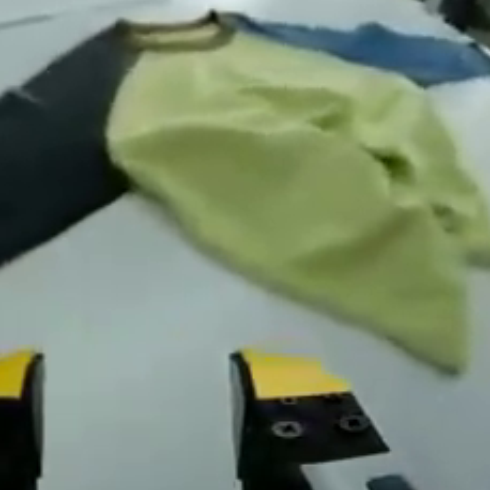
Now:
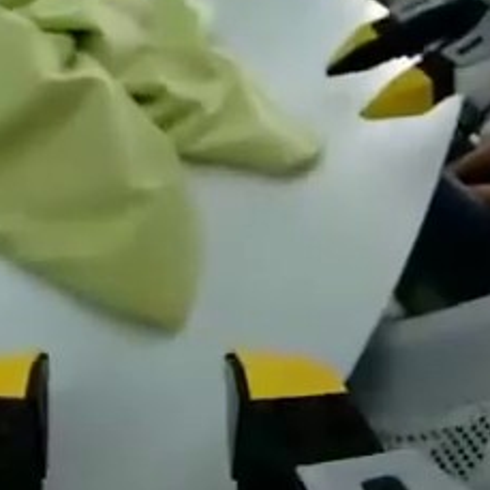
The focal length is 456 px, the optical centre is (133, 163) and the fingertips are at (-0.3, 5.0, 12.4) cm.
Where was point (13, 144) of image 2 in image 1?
[371, 250]
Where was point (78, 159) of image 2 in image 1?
[412, 262]
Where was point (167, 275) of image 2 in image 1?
[458, 340]
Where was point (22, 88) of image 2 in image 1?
[376, 211]
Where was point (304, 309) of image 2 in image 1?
out of view
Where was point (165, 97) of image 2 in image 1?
[449, 212]
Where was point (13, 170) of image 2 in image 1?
[373, 269]
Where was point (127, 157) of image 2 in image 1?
[441, 261]
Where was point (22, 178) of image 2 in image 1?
[379, 275]
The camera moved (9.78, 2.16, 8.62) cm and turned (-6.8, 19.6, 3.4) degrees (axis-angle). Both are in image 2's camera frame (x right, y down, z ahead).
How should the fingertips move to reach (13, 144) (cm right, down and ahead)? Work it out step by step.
Match in image 1: (371, 250)
Lens distortion: too large to triangulate
Depth by eye ≈ 17.5 cm
Right of the camera = (x - centre x) · depth / focal length = (13 - 133) · 17.5 / 456 = -4.6 cm
Down from the camera = (y - centre y) · depth / focal length = (144 - 163) · 17.5 / 456 = -0.7 cm
From the fingertips = (right, down, depth) - fingertips = (-4.6, -0.7, 17.5) - (-0.3, 5.0, 12.4) = (-4.3, -5.7, 5.1) cm
Is that point where the fingertips would close? no
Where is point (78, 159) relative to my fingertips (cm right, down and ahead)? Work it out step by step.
Match in image 1: (412, 262)
Lens distortion: too large to triangulate
Depth by eye ≈ 17.7 cm
Right of the camera = (x - centre x) · depth / focal length = (78 - 133) · 17.7 / 456 = -2.1 cm
Down from the camera = (y - centre y) · depth / focal length = (159 - 163) · 17.7 / 456 = -0.2 cm
From the fingertips = (right, down, depth) - fingertips = (-2.1, -0.2, 17.7) - (-0.3, 5.0, 12.4) = (-1.8, -5.2, 5.3) cm
Is that point where the fingertips would close? no
